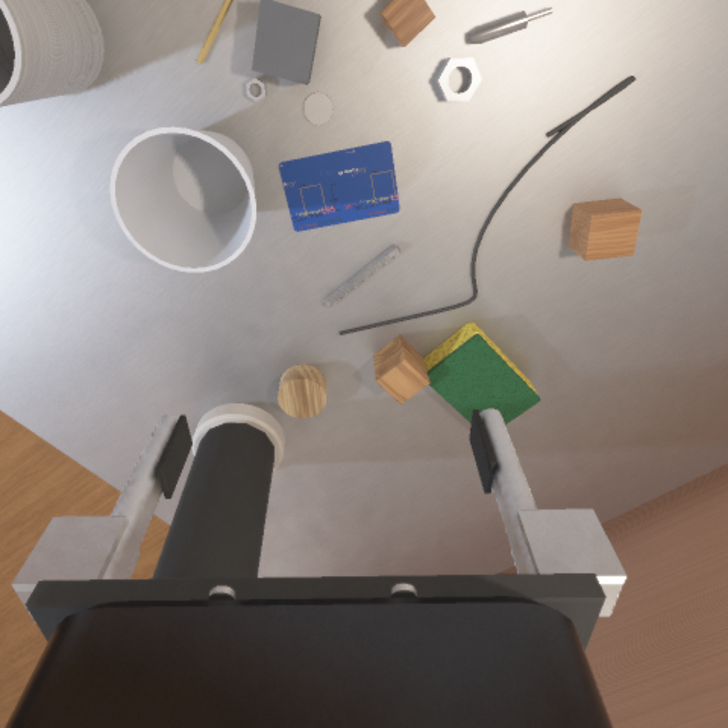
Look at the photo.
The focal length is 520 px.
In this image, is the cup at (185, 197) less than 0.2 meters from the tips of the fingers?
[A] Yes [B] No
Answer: B
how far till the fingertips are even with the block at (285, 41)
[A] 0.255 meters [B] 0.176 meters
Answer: A
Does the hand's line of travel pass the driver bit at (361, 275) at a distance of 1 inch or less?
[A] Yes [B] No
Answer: B
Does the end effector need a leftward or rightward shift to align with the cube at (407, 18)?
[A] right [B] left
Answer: A
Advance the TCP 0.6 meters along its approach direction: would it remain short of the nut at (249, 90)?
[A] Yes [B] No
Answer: B
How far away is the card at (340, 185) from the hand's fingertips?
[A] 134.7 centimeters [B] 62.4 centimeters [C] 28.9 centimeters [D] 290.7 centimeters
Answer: C
